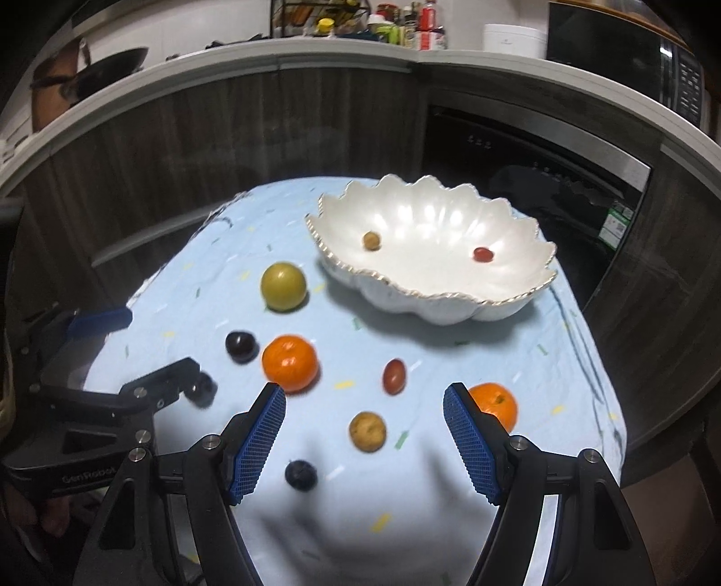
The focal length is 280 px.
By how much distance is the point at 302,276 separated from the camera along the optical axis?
272 mm

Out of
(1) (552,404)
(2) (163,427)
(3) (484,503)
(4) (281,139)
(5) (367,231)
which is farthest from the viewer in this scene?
(4) (281,139)

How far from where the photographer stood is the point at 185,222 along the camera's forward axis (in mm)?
570

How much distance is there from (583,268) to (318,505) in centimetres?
57.6

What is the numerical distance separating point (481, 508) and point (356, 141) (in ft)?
2.597

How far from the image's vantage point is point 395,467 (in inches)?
6.73

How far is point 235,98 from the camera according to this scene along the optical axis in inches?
17.09

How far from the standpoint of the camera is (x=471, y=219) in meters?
0.374

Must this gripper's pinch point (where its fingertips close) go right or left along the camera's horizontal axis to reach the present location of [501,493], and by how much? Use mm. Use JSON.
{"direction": "right", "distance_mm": 38}

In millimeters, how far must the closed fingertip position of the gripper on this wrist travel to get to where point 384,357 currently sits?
114

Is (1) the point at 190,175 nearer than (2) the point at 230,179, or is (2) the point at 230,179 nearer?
(1) the point at 190,175

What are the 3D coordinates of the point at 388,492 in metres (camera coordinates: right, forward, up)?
(0.016, 0.157, -0.122)

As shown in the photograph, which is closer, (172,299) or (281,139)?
(172,299)

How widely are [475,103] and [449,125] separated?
0.364 feet

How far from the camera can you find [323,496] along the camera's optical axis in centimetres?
15.4

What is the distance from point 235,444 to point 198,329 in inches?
8.79

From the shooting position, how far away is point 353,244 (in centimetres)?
34.5

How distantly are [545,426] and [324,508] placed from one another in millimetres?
188

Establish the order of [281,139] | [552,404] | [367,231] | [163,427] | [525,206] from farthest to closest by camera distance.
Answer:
[281,139], [525,206], [367,231], [552,404], [163,427]

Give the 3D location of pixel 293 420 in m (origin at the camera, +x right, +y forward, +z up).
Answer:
(-0.054, 0.195, -0.083)

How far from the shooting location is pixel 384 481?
6.43 inches

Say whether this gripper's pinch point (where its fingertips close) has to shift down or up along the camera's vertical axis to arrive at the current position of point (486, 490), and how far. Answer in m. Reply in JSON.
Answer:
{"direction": "down", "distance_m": 0.019}

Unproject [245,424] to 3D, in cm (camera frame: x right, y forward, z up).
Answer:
(-4.1, 8.4, -3.9)

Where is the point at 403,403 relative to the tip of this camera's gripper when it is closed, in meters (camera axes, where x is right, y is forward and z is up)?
(0.030, 0.080, -0.037)

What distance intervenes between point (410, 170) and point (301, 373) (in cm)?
78.7

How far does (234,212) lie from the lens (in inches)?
16.84

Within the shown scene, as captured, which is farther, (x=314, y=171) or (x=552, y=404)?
(x=314, y=171)
